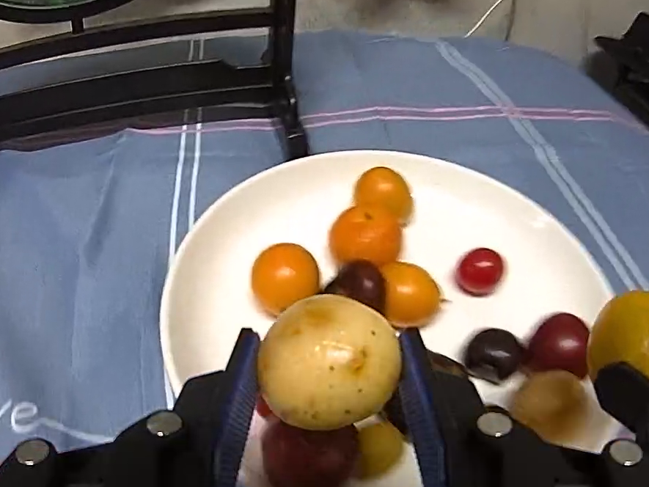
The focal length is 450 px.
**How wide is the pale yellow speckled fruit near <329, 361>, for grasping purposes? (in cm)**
Approximately 3.5 centimetres.

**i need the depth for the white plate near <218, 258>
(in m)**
0.250 metres or so.

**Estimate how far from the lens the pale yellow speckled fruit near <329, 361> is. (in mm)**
Approximately 99 millimetres.

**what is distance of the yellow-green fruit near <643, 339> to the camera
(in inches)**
Roughly 4.0 inches.

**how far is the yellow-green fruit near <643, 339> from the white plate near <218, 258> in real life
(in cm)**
That's roughly 21.2 centimetres.

